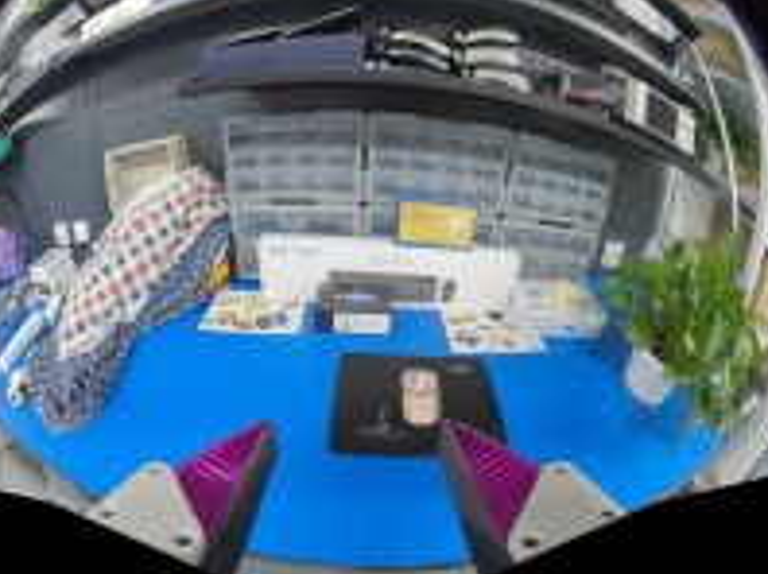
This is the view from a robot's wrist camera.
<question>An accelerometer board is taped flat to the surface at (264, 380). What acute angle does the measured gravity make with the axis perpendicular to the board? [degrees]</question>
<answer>0</answer>
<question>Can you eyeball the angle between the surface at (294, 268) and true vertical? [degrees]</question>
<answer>0</answer>
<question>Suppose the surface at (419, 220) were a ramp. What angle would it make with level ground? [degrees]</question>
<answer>90</answer>
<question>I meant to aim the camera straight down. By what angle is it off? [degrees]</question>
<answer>59</answer>
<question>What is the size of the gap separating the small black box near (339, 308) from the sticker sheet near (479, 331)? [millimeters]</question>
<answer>117</answer>
